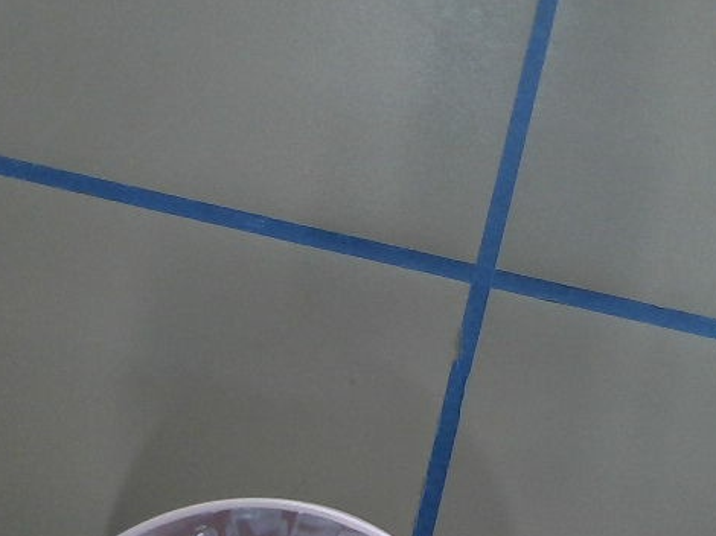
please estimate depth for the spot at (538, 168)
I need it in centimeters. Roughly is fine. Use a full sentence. The spot at (538, 168) appears at a camera distance of 37 cm.
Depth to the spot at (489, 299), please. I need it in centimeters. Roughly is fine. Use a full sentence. The camera is separated from the spot at (489, 299) by 36 cm.
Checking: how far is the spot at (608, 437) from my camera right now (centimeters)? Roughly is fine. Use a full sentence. The estimated depth of the spot at (608, 437) from the camera is 35 cm.
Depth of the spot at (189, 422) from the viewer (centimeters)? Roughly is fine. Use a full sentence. In camera coordinates, the spot at (189, 422) has a depth of 36 cm.
